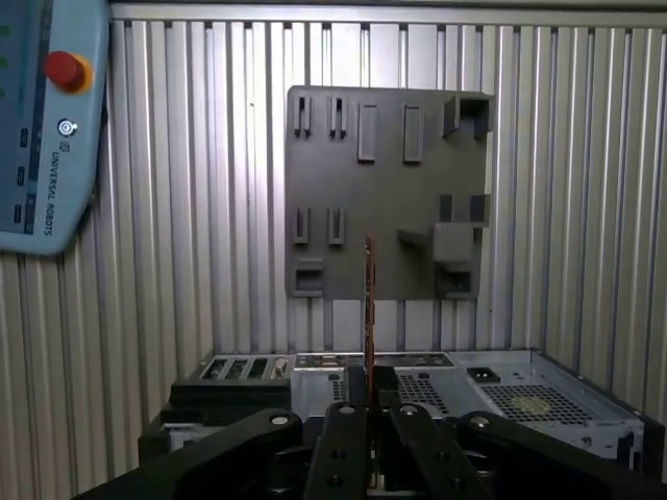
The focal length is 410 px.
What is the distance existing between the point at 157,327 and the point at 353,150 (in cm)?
27.6

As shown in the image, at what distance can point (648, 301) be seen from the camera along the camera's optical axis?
17.75 inches

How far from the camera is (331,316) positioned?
441 millimetres

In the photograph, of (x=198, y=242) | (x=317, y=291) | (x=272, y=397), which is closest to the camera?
(x=272, y=397)

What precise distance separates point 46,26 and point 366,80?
30.3 cm

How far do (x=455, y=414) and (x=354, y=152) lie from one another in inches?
10.18

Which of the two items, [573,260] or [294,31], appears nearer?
[294,31]

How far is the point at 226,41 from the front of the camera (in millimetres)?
414

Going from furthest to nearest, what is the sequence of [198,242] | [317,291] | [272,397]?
[198,242] > [317,291] > [272,397]

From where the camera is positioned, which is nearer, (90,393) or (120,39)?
(120,39)

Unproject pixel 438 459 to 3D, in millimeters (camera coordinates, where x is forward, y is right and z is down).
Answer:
(90, 23, 45)

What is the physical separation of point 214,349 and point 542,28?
1.579ft

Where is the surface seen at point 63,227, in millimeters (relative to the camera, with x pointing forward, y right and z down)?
(389, -259, -26)

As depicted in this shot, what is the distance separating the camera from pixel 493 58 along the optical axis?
1.390 ft

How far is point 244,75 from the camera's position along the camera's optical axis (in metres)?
0.417

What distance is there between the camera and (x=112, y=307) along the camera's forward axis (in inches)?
16.89

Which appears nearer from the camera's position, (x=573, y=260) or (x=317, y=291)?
(x=317, y=291)

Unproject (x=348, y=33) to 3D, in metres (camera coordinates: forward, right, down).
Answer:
(0.417, 0.015, -0.225)

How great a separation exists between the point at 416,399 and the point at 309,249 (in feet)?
0.589

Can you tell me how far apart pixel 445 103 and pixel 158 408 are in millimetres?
438

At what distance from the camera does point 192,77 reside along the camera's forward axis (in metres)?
0.415

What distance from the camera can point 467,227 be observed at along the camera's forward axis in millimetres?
293

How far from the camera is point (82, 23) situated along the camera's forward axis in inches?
14.72
